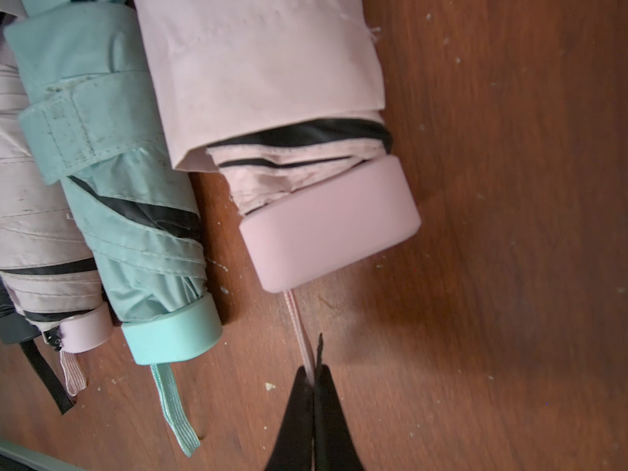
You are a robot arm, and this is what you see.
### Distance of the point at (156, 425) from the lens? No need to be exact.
The point at (156, 425) appears at a camera distance of 20 cm.

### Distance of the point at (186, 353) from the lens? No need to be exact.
The point at (186, 353) appears at a camera distance of 13 cm.

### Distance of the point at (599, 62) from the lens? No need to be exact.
The point at (599, 62) appears at a camera distance of 7 cm.

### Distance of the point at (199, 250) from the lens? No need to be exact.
The point at (199, 250) appears at a camera distance of 13 cm.

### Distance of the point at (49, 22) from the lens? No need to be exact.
The point at (49, 22) appears at a camera distance of 11 cm.

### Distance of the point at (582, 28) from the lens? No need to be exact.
The point at (582, 28) appears at a camera distance of 7 cm.

